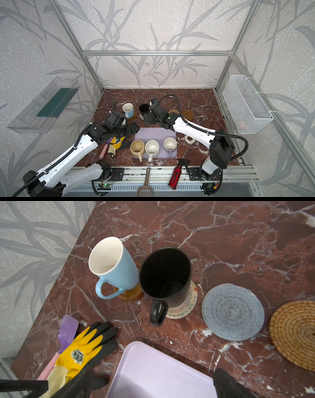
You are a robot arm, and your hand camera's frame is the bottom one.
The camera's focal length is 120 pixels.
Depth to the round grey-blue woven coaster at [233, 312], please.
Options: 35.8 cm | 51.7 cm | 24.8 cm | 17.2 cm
24.8 cm
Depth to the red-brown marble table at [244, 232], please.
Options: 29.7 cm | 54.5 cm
29.7 cm
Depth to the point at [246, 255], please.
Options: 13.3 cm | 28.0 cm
28.0 cm
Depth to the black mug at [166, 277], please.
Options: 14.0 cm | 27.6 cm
27.6 cm
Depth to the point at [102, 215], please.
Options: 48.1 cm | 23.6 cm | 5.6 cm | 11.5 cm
48.1 cm
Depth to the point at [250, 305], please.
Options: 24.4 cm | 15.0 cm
24.4 cm
